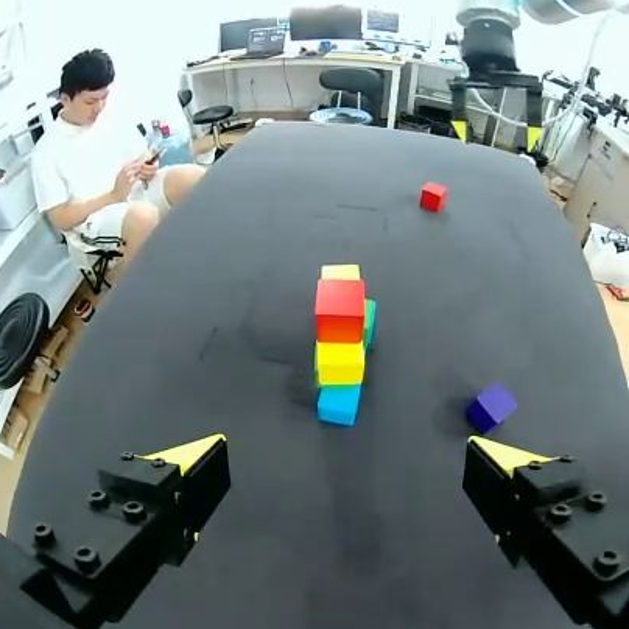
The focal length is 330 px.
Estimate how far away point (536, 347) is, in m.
0.33
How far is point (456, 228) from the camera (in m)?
0.45
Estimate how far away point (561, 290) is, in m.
0.38
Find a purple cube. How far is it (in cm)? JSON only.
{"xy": [494, 407], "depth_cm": 25.4}
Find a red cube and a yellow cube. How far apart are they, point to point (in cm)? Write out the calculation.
Red cube: pixel (338, 298), depth ≈ 20.7 cm
Yellow cube: pixel (338, 360), depth ≈ 21.4 cm
Offset in the image plane ≈ 4.0 cm
Depth offset = 21.4 - 20.7 = 0.7 cm
Straight-line distance = √(offset in the image plane² + depth offset²) = √(4.0² + 0.7²) = 4.1 cm
